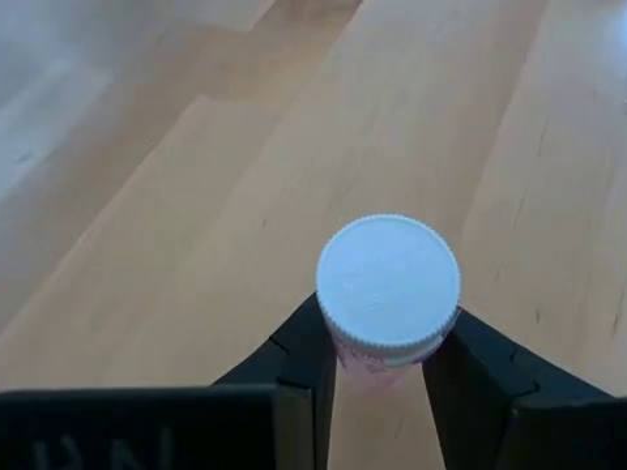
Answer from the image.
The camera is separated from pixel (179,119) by 20.7cm.
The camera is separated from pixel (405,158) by 17.6cm.
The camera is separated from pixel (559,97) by 18.1cm.
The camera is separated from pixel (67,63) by 24.1cm.
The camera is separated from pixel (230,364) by 14.5cm.
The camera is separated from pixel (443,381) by 8.4cm.
